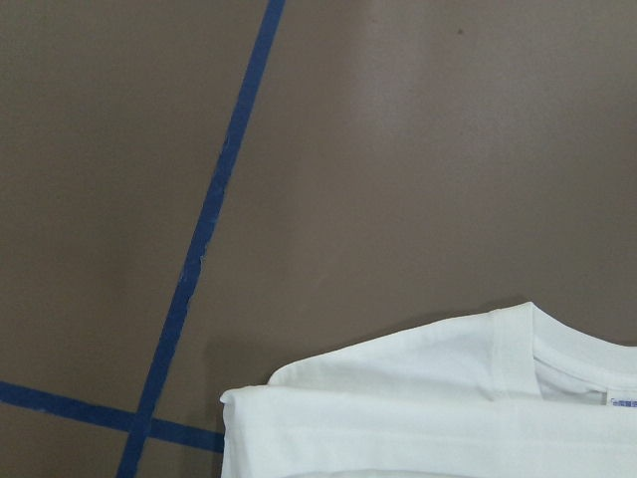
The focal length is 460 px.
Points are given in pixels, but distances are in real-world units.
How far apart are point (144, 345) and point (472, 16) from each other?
11.50 inches

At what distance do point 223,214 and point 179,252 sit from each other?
0.032 meters

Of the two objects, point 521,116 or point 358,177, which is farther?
point 521,116

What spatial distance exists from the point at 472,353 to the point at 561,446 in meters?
0.074

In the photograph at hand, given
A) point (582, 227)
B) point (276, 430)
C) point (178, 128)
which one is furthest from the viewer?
point (582, 227)

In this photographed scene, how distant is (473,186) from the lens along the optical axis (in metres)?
0.292

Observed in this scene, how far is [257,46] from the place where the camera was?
28.3 centimetres

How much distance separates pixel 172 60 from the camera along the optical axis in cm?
27.3

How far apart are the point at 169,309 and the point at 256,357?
0.054 m

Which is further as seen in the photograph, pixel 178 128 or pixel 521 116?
pixel 521 116

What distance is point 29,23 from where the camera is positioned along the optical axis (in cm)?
26.2

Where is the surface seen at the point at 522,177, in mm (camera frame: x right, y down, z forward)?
(131, -41, 299)

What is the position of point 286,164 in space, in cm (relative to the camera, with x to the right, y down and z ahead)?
(-1.9, -4.6, 27.4)

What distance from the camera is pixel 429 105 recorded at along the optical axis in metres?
0.295

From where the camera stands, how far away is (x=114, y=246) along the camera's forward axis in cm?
25.2

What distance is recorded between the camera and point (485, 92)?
0.304 metres

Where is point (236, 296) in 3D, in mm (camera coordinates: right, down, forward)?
(-46, 31, 259)

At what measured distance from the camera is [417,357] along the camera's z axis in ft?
0.871

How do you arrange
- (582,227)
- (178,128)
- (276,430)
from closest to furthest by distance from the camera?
1. (276,430)
2. (178,128)
3. (582,227)

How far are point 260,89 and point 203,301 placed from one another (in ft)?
0.427

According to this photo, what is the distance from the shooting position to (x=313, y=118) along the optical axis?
0.281 meters

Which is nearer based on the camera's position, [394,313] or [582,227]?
[394,313]

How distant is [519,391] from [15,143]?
0.315 meters
